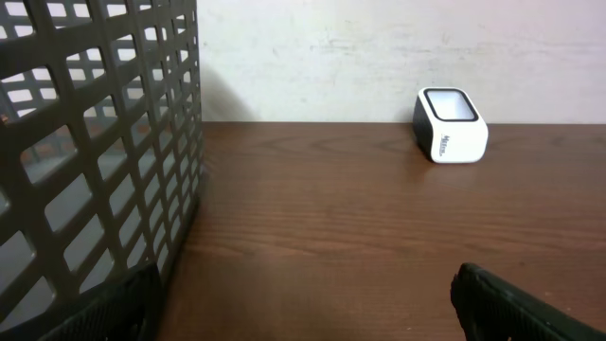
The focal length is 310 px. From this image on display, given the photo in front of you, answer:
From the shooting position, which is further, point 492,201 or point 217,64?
point 217,64

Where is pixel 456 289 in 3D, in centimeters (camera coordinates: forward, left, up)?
(9.4, -4.7, -3.6)

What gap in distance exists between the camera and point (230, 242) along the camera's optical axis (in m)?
0.34

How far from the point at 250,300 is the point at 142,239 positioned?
11.9 cm

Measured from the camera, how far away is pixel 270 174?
0.45 m

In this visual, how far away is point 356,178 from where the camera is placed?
44.6 cm

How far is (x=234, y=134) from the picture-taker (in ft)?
1.82

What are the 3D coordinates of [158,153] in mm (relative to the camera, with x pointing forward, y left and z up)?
(219, 105, 12)

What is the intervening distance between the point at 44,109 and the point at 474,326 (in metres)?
0.16

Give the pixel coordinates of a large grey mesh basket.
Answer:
(95, 142)

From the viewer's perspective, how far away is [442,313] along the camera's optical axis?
27.0cm

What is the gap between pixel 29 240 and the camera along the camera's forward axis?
10.7cm

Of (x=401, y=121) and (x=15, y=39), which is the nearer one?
(x=15, y=39)

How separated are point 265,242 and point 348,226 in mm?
99

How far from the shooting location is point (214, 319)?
261 millimetres

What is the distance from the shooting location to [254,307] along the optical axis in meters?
0.27

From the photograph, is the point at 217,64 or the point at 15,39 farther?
the point at 217,64

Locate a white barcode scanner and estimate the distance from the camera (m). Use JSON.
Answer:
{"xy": [451, 125], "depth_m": 0.456}

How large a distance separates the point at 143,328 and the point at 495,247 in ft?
1.18
